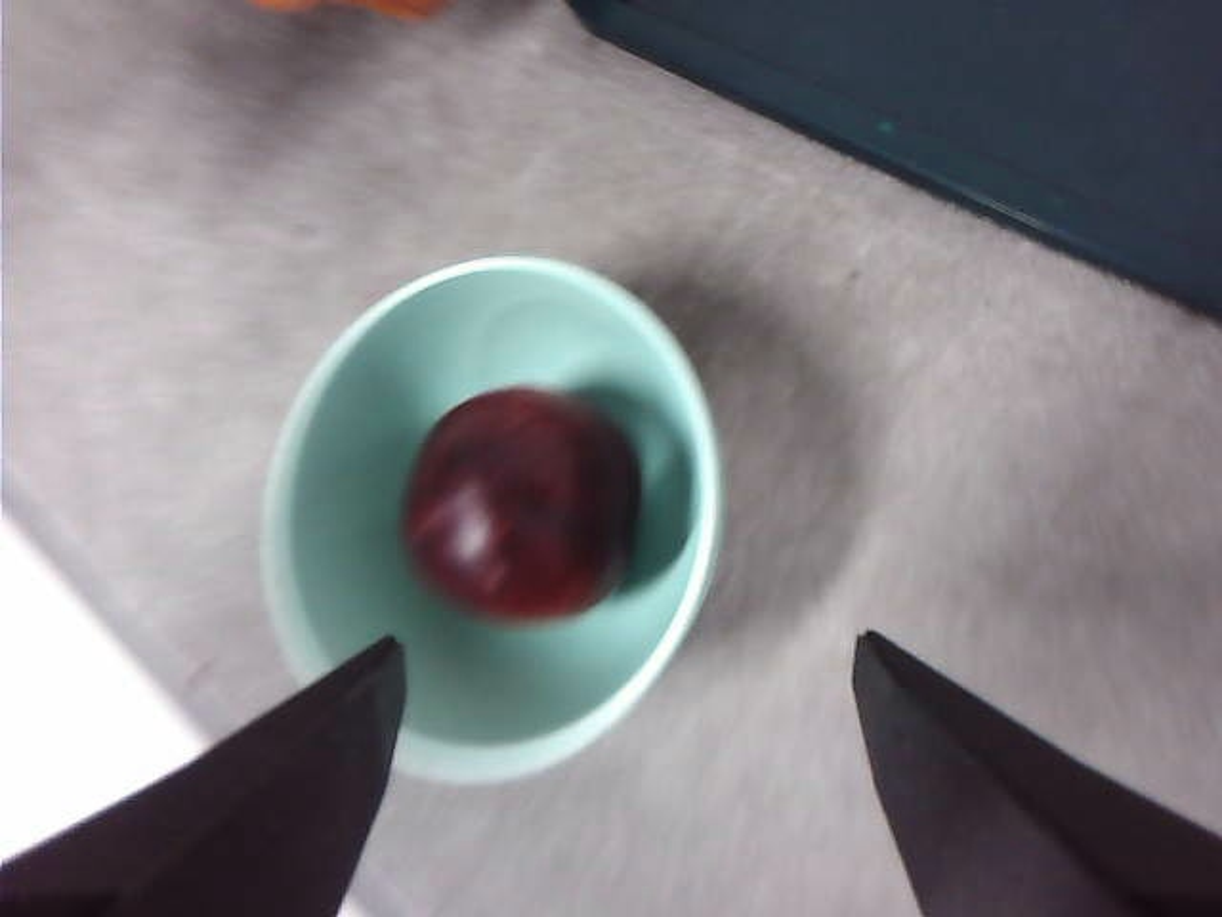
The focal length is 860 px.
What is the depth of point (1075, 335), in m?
0.21
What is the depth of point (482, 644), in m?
0.24
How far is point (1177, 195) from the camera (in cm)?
20.5
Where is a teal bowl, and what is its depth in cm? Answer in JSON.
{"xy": [506, 698], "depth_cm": 21.6}
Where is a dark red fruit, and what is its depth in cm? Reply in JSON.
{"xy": [524, 495], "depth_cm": 20.0}
